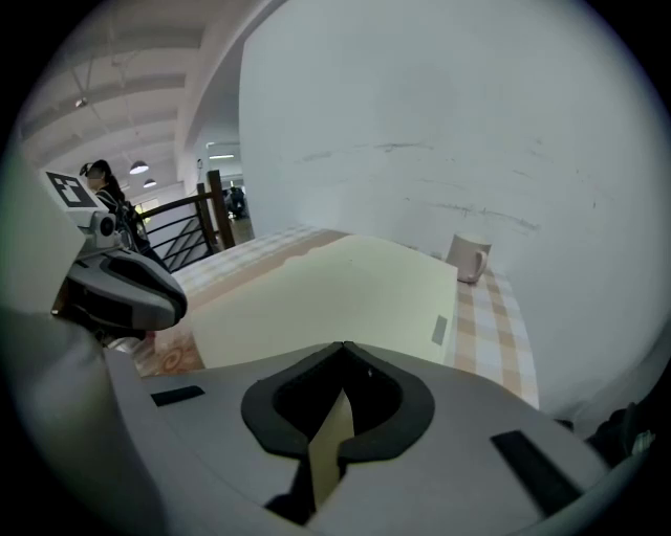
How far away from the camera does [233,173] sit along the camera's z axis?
141.66 inches

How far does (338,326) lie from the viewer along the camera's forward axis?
0.451 ft

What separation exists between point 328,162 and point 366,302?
533 millimetres

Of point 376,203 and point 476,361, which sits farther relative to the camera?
point 376,203

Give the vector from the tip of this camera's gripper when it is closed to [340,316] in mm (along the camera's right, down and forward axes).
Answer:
(7, -5, 38)

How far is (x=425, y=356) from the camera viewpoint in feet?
0.396

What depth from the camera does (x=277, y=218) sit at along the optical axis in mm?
818

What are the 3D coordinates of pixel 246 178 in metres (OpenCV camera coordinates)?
(-0.609, -0.566, 0.868)

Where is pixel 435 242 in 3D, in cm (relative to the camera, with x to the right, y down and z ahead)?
(26.7, -6.4, 40.5)

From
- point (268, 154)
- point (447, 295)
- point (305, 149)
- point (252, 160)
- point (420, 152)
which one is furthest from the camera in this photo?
point (252, 160)

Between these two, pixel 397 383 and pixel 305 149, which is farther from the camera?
pixel 305 149

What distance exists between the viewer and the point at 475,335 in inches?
7.02

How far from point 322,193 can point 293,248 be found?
259mm

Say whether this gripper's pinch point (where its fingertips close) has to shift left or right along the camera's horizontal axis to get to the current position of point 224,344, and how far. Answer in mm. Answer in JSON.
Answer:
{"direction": "left", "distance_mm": 103}

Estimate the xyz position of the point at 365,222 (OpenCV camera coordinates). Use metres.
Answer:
(0.083, -0.144, 0.518)

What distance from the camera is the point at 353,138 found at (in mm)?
413

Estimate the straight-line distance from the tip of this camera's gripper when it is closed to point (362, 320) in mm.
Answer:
44

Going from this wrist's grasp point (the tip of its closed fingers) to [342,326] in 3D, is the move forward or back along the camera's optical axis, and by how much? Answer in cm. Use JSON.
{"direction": "forward", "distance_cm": 3.1}

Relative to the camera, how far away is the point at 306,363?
0.074 metres

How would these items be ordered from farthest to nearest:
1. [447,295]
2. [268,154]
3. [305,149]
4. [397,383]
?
[268,154] > [305,149] > [447,295] > [397,383]

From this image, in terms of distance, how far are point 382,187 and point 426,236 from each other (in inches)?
7.51

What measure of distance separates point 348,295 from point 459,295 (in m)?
0.238

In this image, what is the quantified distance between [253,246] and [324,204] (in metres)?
0.307

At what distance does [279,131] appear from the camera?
0.565 m

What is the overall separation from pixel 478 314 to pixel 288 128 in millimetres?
863

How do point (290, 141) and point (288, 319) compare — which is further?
point (290, 141)

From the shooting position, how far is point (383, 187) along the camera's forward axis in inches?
17.06
